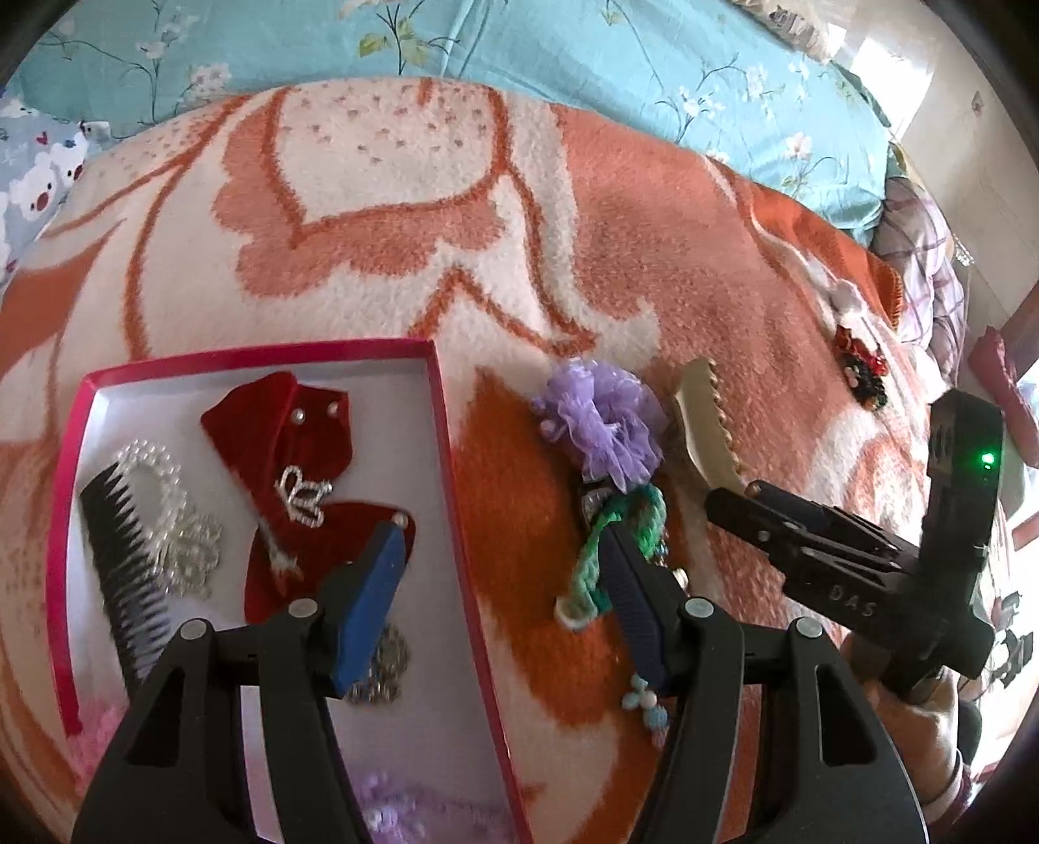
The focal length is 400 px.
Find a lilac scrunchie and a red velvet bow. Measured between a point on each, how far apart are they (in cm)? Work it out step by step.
Lilac scrunchie: at (611, 417), depth ~ 20.2 cm
Red velvet bow: at (272, 423), depth ~ 15.4 cm
Gap across the image ~ 15.6 cm
Depth gap = 20.2 - 15.4 = 4.8 cm
Total distance = sqrt(gap across the image**2 + depth gap**2) = sqrt(15.6**2 + 4.8**2) = 16.3 cm
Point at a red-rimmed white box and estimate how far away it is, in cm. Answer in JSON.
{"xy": [441, 737], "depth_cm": 12.9}
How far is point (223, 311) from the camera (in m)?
0.194
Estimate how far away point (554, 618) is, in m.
0.174
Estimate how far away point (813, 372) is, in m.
0.274
